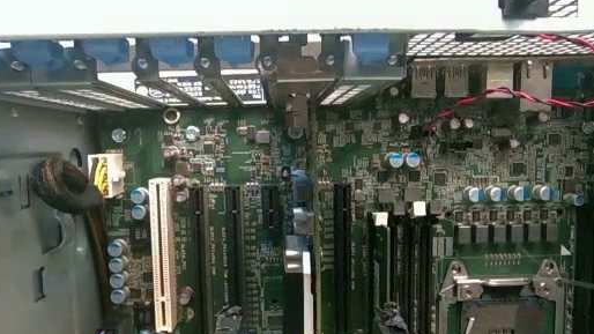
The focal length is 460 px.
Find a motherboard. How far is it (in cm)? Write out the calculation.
Position in the image: (415, 203)
Edges: (111, 280), (577, 242)
Apparent size = √((577 − 111)² + (280 − 242)²) = 468 px
Real size ≈ 27.3 cm
Depth = focal length × real size / apparent size = 460 × 27.3 / 468 = 26.8 cm
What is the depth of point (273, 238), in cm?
26.4
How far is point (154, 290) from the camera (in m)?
0.266
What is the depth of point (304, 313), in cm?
19.5
